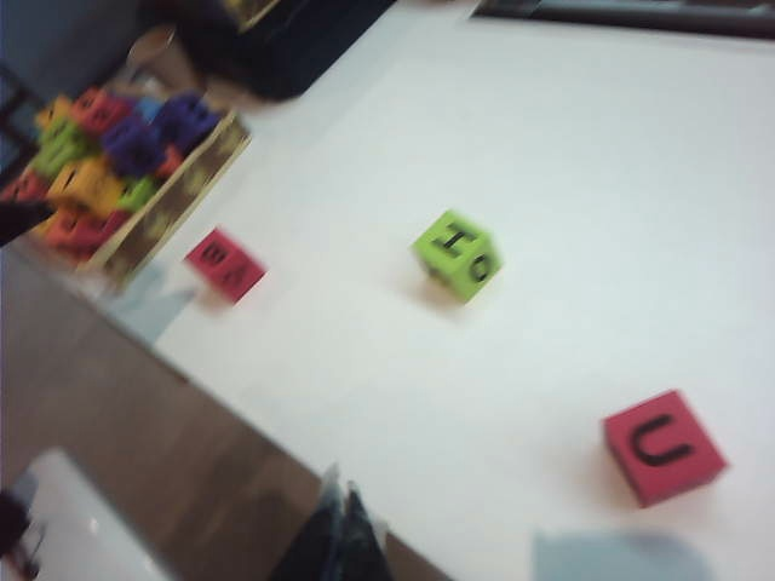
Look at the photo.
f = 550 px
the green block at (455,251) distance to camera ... 45 cm.
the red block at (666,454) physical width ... 5 cm.
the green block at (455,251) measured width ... 7 cm.
